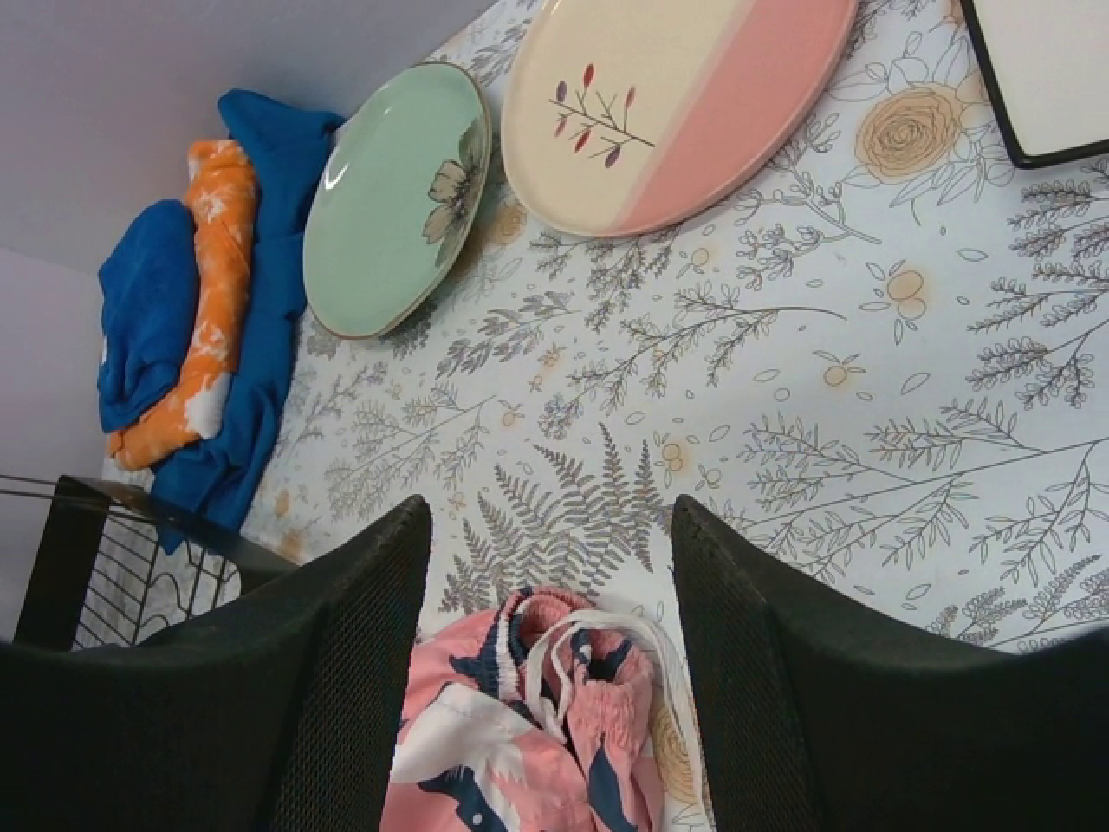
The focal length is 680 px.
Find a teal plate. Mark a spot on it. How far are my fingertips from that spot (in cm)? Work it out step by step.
Where the fingertips would meet: at (548, 511), depth ≈ 14.9 cm
Teal plate: at (406, 172), depth ≈ 47.9 cm
Forward = object depth - fingertip depth = 47.9 - 14.9 = 33.0 cm
Right of the fingertips ≈ -10.4 cm
Down from the fingertips ≈ -19.7 cm
Distance = √(forward² + right² + down²) = √(33.0² + (-10.4)² + (-19.7)²) = 39.8 cm
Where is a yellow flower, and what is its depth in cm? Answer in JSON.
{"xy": [910, 130], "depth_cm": 27.0}
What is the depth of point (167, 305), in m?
0.538
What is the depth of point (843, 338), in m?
0.272
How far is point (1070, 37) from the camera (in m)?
0.237
